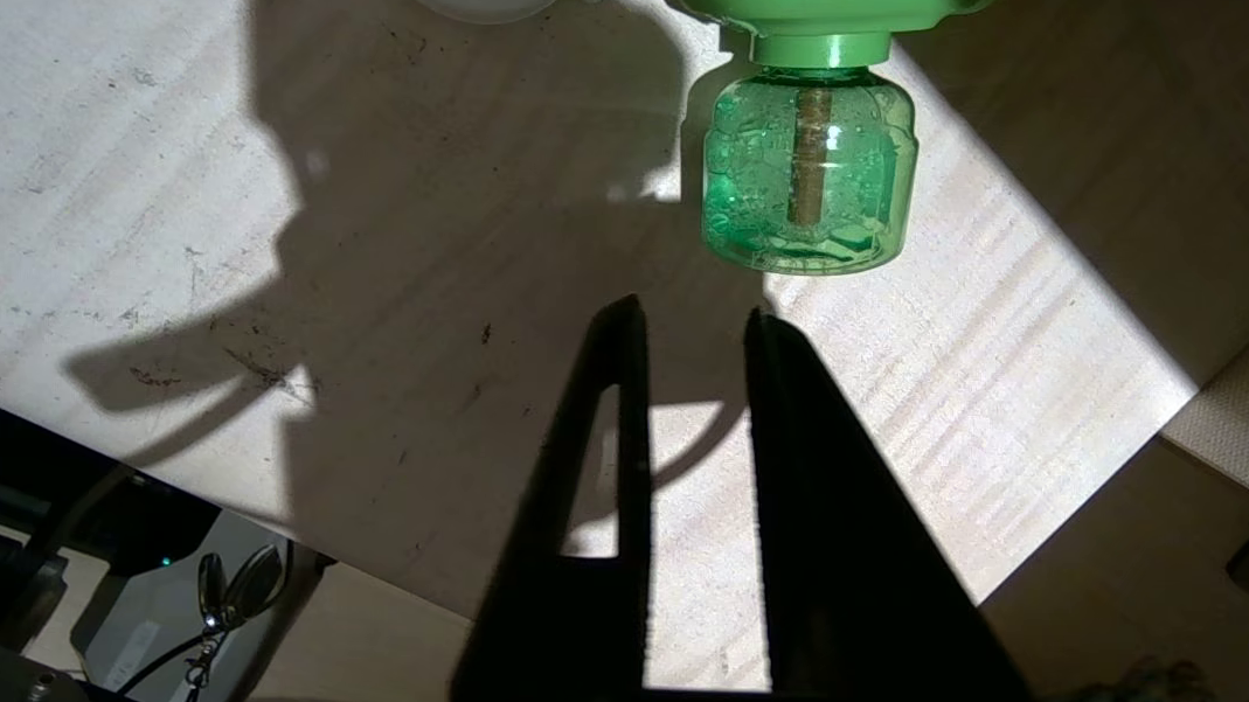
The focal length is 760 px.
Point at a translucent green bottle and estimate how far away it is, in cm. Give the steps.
Position in the image: (810, 147)
Edges: (706, 170), (913, 170)
Apparent size = 913 − 706 = 207 px
Physical size ≈ 4.1 cm
Distance = focal length × physical size ÷ apparent size = 760 × 4.1 ÷ 207 = 15.1 cm
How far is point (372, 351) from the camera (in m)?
0.174
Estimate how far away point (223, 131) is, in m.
0.150
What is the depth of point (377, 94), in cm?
15.3
